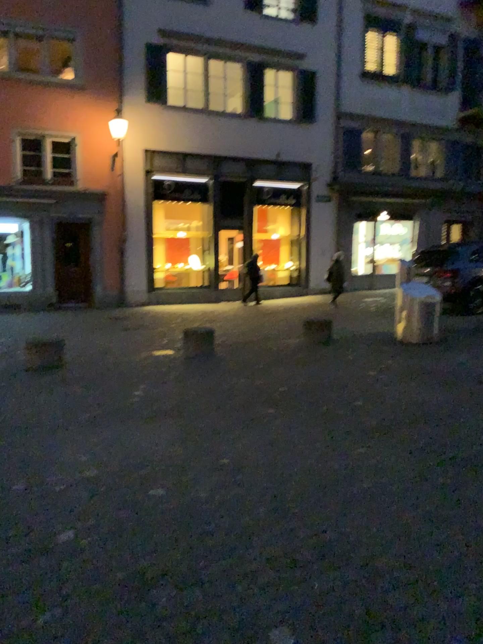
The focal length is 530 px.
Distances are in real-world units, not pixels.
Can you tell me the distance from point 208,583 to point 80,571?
576mm

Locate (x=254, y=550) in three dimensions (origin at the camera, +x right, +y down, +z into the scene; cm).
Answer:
(6, 107, 242)

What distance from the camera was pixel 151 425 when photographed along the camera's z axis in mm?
4457

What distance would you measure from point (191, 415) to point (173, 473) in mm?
1337

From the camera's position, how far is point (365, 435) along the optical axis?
409cm

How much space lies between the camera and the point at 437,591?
6.91 feet

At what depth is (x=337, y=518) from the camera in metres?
2.73

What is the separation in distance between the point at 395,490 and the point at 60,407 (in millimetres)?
3210

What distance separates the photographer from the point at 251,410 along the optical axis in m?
4.85

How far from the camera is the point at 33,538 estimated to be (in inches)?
102

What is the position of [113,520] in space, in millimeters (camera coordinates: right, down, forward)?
(-660, 1067, 2762)

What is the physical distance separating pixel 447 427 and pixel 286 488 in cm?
171

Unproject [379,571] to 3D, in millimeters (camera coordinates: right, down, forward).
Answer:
(588, 1080, 2248)

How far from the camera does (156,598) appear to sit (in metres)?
2.08

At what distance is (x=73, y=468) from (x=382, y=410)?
268 cm

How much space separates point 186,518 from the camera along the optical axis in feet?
9.08

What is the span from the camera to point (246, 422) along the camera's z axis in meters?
4.48
